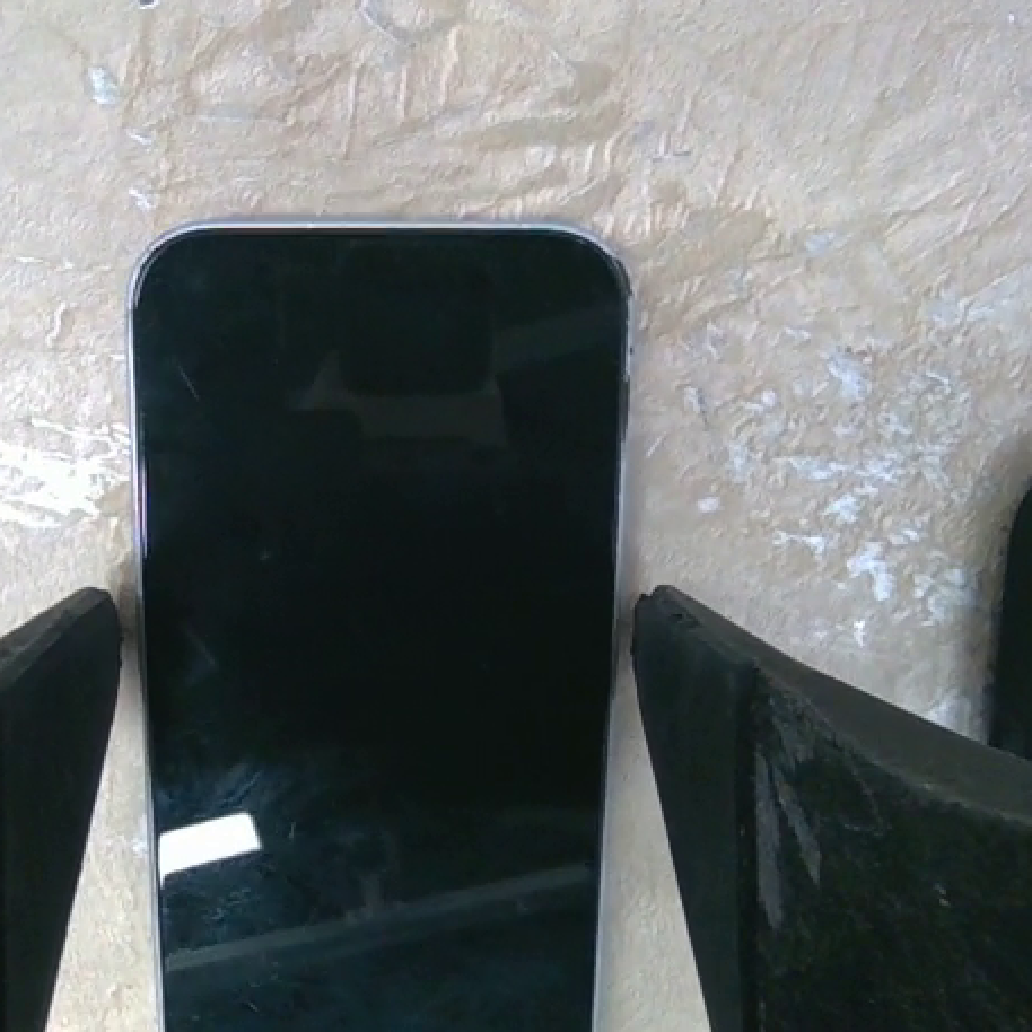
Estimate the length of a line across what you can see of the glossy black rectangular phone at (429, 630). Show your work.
Physical span ≈ 7.3 cm
Edge pixels: (143, 630), (613, 630)
Span in pixels = 613 − 143 = 470 px
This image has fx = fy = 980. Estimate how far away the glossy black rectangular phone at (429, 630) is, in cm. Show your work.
Depth = focal length × physical span ÷ span in pixels = 980 × 7.3 ÷ 470 = 15.2 cm
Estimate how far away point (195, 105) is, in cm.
13.7
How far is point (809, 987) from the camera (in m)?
0.088
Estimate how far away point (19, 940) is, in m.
0.107
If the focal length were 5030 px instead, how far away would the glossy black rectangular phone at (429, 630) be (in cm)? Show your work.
Depth = focal length × physical span ÷ span in pixels = 5030 × 7.3 ÷ 470 = 78.1 cm
